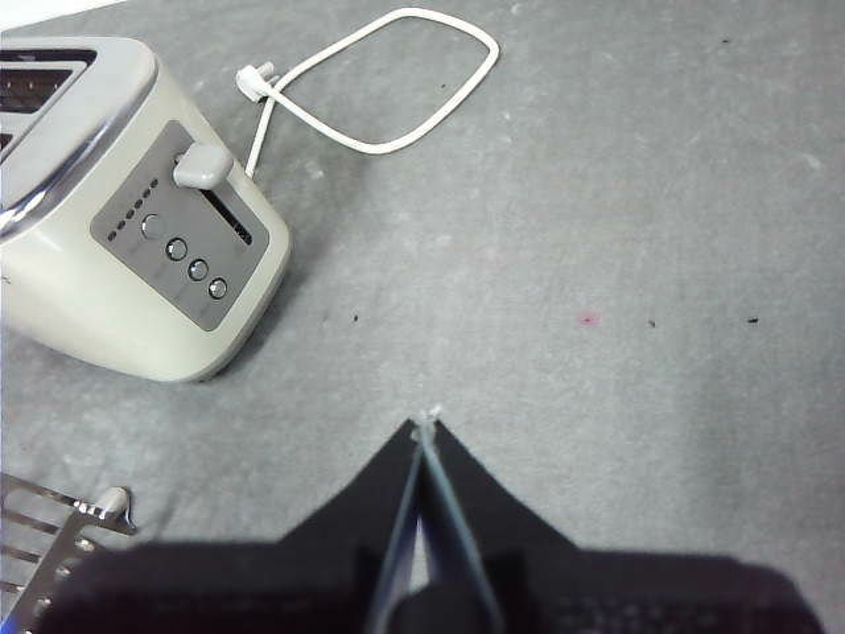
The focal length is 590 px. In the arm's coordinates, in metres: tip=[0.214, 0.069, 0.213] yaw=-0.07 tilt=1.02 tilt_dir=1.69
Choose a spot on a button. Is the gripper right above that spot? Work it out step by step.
Button: pixel (153, 226)
Where the gripper would land: (551, 601)
Error right in the picture: about -0.184 m
Error up in the picture: about 0.177 m
Picture right, in the arm's axes = (cos(yaw), sin(yaw)) = (cos(-0.07), sin(-0.07)) = (0.998, -0.070)
Picture up, in the arm's axes = (-sin(yaw), cos(yaw)) = (0.070, 0.998)
Move = error right * picture right + error up * picture up = -0.184 * (0.998, -0.070) + 0.177 * (0.070, 0.998) = (-0.171, 0.190) m
Goal = tip + move = (0.214, 0.069) + (-0.171, 0.190) = (0.043, 0.259) m
Length of the move = sqrt((-0.171)^2 + 0.190^2) = 0.256 m
Lined up (within 0.02 m)? 0.256 >= 0.02, so no
